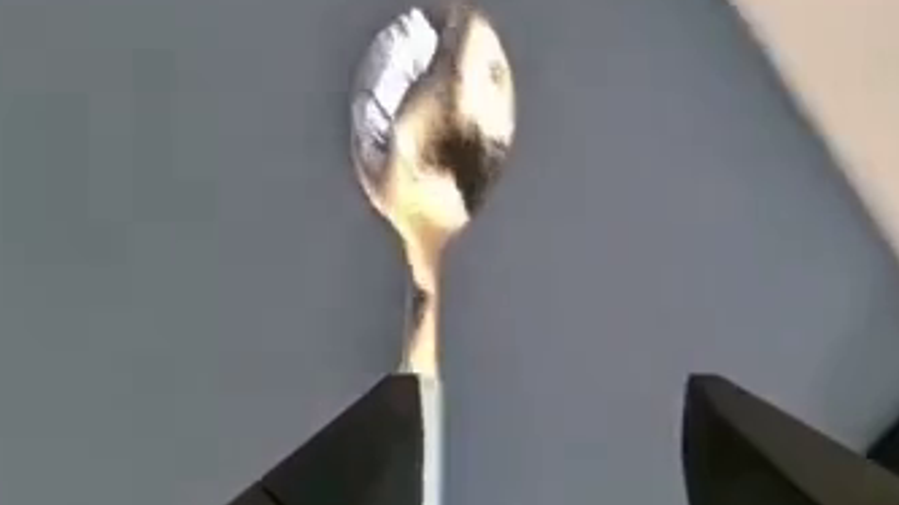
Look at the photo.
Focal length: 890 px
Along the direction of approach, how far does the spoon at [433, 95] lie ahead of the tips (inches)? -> Still 3.1 in.
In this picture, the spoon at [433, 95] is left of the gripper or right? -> Confirmed: left.
